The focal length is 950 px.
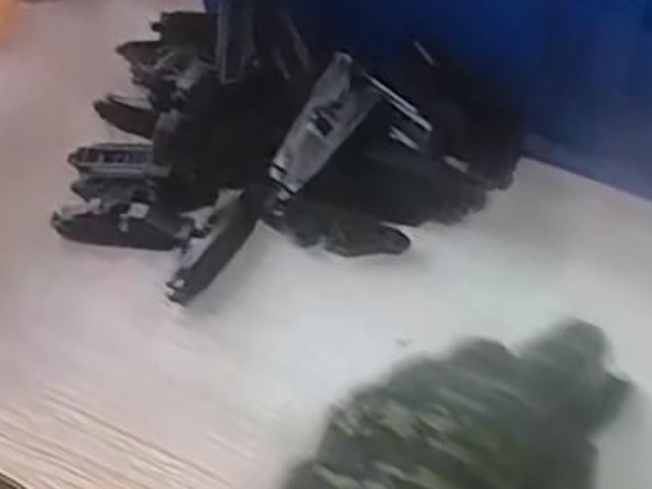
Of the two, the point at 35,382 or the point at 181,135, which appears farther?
the point at 181,135

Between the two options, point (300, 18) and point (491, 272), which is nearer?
point (491, 272)

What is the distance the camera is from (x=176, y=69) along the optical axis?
1.800 feet

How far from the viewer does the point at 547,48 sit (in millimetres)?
472

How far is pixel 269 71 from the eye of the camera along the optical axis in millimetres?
535

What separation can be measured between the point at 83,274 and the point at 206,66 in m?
0.135

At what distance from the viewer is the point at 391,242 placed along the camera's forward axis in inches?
19.10

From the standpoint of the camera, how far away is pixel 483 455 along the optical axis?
33.7cm

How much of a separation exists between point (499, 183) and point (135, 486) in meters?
0.236

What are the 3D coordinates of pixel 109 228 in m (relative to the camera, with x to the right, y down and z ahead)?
(-0.116, -0.009, 0.512)

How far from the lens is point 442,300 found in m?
0.463

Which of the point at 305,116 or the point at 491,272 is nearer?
the point at 491,272

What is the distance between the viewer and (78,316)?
0.498m

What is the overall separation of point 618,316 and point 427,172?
12.4cm

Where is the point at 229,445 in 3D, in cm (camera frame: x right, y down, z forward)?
(-4.3, 9.0, 42.9)

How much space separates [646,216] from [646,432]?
0.123 m

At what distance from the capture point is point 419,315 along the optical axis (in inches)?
18.17

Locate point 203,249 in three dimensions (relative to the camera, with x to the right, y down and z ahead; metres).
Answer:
(-0.064, 0.003, 0.495)

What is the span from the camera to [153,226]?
51.6 cm

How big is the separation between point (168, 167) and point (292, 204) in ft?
0.241

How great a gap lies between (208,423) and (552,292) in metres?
0.176
